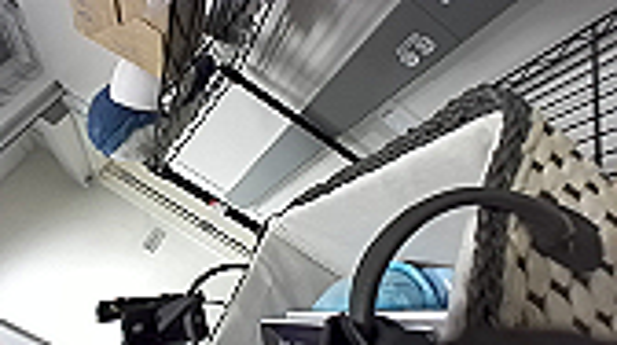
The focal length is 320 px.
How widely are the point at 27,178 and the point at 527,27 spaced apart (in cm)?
323.1

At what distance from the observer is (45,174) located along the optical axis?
2575 mm

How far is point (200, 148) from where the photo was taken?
1.401 meters

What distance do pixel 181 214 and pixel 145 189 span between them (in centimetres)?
38.5

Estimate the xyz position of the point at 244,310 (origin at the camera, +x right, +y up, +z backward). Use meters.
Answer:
(-0.066, -0.162, -0.385)

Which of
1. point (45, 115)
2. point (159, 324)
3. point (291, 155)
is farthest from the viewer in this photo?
point (45, 115)

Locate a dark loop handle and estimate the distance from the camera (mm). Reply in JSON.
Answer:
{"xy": [442, 207], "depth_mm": 146}

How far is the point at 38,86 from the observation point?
1490mm

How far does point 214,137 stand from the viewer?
1.263m

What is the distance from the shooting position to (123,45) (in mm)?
424

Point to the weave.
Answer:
(552, 170)

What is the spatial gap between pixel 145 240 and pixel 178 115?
2.522m

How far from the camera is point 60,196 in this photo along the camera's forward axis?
2576 mm

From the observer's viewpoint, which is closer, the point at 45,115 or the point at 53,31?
the point at 53,31

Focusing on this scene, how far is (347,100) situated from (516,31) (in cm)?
35.4

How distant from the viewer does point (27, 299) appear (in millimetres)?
2314

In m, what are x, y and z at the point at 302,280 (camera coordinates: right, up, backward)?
(0.004, -0.136, -0.412)

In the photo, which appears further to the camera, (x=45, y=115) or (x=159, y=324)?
(x=45, y=115)

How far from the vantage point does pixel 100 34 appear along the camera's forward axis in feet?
1.386
